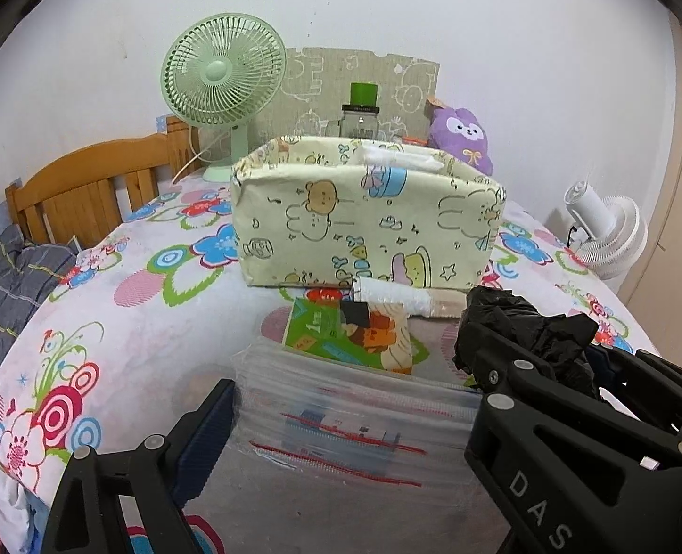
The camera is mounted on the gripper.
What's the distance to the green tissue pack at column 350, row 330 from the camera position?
17 cm
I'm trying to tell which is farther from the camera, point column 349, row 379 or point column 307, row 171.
point column 307, row 171
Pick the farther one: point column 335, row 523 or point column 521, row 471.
point column 335, row 523
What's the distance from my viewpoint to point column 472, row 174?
23 cm
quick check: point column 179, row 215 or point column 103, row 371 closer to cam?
point column 103, row 371
